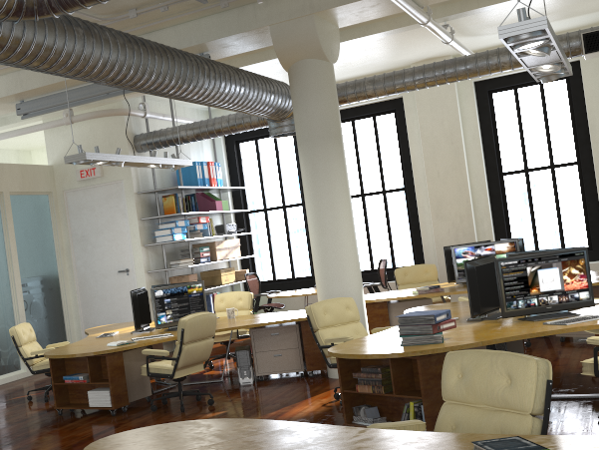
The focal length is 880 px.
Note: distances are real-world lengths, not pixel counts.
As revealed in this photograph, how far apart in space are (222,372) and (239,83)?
3938 millimetres

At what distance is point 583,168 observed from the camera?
16.5 meters

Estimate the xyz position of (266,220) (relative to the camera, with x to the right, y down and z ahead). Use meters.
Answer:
(-0.66, -0.10, 18.30)

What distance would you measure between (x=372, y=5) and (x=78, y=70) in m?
4.24

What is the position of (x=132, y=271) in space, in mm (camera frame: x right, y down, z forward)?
(-2745, 780, 14814)

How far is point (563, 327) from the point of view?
25.0 feet

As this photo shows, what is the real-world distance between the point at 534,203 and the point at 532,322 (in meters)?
16.2

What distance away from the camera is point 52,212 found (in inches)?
593

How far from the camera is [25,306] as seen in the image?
1396 centimetres

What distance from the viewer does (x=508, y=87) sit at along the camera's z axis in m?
16.9

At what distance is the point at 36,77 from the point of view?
37.8 feet

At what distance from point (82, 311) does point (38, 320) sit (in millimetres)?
1029

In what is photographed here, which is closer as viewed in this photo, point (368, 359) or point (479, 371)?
point (479, 371)

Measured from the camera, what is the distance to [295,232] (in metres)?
23.8

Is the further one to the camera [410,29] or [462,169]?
[462,169]

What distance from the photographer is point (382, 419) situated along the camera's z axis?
762cm

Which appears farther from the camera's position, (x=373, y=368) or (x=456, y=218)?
(x=456, y=218)

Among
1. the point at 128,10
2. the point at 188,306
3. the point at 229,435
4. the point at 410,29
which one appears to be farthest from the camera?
the point at 410,29

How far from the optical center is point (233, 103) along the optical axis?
10.8 m

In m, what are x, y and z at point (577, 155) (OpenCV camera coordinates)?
(4.42, -1.13, 16.67)

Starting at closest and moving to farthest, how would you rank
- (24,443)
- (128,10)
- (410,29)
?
(24,443) → (128,10) → (410,29)

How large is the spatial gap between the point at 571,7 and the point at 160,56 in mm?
7777

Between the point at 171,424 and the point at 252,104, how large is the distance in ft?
22.3
